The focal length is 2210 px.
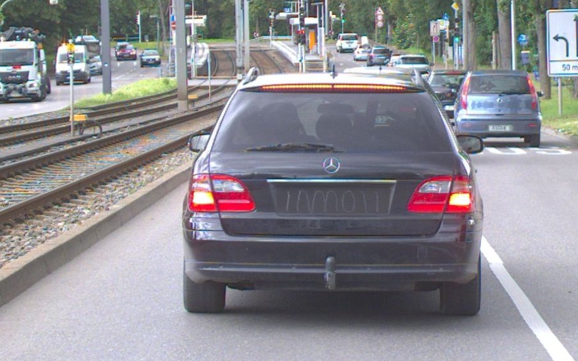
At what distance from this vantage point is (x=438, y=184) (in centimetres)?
1206

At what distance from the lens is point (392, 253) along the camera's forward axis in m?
12.1

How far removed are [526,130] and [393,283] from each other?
29254 mm

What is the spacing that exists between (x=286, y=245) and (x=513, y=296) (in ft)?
9.98

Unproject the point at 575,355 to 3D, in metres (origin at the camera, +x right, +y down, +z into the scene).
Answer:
(1.51, 0.92, 11.67)

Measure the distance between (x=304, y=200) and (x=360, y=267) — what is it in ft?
1.68

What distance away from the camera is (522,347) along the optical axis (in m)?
12.0

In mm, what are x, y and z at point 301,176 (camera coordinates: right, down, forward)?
(69, -20, 12189)

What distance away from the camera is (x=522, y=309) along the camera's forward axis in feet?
45.4

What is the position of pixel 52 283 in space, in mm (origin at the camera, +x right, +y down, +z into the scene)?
(-1607, 696, 15148)

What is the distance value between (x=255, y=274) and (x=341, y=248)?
505 millimetres

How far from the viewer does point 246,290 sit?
1263cm

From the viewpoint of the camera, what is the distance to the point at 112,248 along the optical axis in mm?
18196

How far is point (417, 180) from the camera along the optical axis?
39.5 ft

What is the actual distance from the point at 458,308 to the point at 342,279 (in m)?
1.27

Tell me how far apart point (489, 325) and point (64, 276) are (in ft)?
12.3

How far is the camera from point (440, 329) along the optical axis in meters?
12.8

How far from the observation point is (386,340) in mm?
12268
